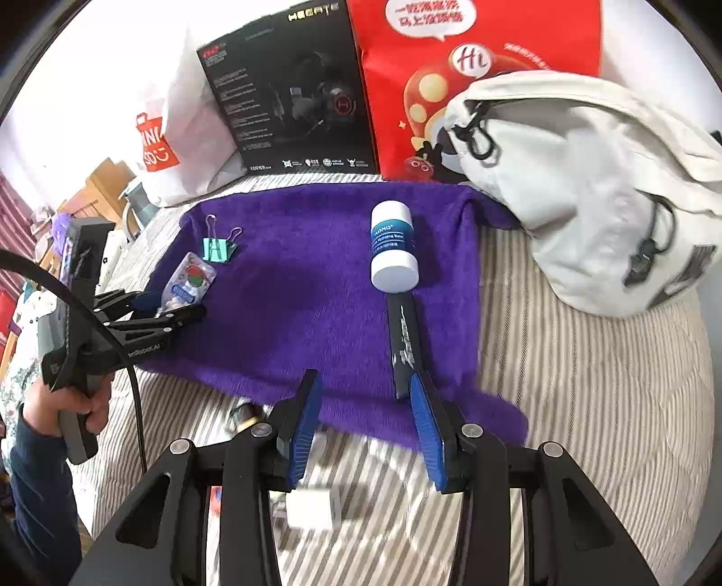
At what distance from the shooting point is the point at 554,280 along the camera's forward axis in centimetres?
19.0

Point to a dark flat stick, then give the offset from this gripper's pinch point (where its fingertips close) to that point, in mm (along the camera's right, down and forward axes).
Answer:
[406,347], offset (26, -9, 56)

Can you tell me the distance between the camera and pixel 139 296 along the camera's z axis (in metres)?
0.216

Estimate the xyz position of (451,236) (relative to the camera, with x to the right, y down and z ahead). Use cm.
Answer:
(7.5, -6.2, 23.2)

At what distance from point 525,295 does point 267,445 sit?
0.220 metres

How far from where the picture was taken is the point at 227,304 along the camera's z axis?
246 millimetres

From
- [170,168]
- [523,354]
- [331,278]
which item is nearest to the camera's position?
[523,354]

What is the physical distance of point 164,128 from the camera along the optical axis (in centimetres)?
23.5

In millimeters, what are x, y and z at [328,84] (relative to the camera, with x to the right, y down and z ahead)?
(-41, -238, 225)

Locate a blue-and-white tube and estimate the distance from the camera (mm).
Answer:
[394,246], 202 mm

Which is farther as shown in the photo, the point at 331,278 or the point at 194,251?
the point at 194,251

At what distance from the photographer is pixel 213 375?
0.570 ft

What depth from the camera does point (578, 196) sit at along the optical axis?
0.423ft

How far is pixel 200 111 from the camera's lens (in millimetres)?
253

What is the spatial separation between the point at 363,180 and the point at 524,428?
310 millimetres

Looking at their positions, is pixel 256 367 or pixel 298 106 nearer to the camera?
pixel 256 367

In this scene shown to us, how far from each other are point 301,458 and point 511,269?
224 mm

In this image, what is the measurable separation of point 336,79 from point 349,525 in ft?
1.285

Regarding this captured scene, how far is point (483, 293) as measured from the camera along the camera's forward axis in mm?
215
